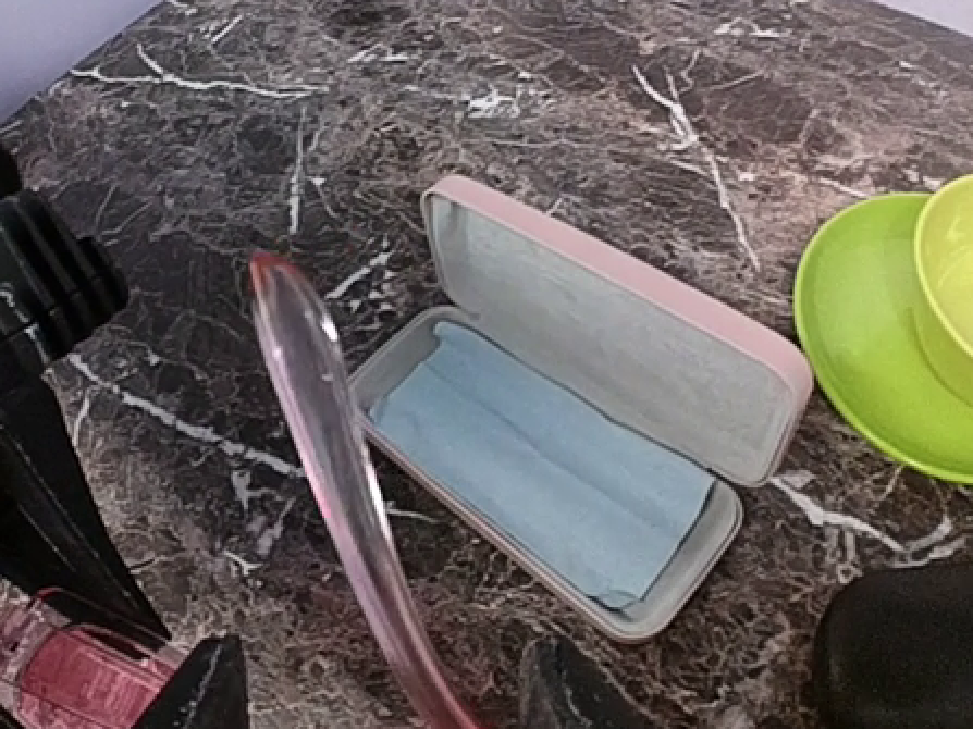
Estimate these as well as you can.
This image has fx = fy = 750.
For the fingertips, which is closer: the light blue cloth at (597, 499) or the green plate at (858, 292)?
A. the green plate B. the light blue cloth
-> B.
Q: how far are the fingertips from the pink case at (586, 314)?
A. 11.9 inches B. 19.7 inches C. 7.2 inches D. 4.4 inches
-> C.
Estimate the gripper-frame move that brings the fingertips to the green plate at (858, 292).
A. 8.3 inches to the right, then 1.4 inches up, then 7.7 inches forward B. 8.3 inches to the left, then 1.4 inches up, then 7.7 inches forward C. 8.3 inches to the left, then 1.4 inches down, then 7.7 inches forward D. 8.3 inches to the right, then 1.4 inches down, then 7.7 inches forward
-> D.
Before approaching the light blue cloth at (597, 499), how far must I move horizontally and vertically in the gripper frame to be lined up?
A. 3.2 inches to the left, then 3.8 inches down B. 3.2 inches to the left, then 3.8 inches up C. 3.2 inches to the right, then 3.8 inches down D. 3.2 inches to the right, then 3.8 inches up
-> C.
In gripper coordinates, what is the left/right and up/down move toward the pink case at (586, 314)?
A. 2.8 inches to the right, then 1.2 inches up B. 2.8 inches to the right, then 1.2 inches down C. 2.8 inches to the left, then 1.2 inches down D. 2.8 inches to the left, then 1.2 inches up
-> B.
